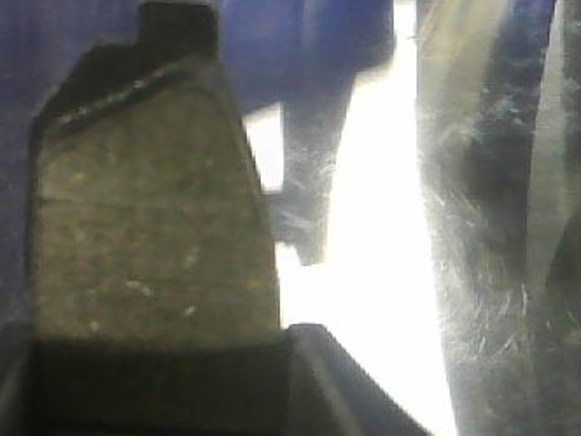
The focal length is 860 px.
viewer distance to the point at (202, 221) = 10.8 centimeters
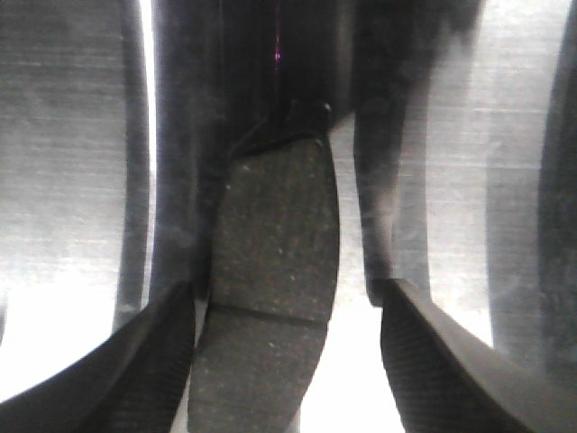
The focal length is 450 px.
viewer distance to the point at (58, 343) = 14.8 centimeters
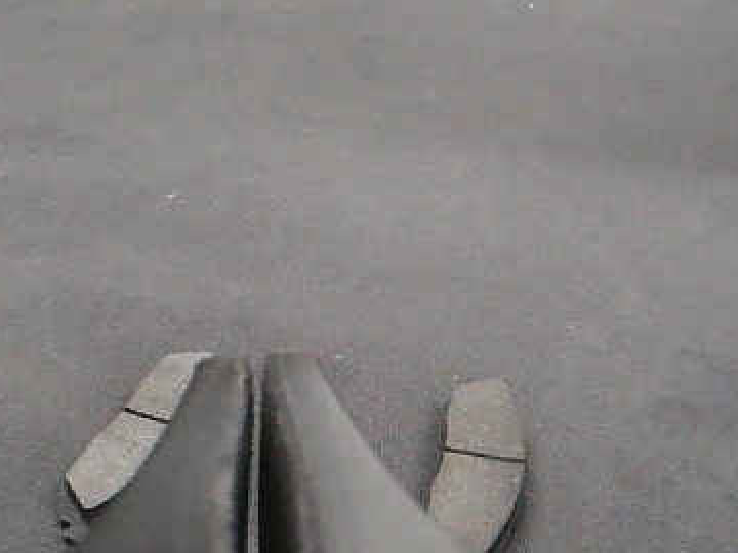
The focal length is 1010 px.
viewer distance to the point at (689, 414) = 47.7 centimeters
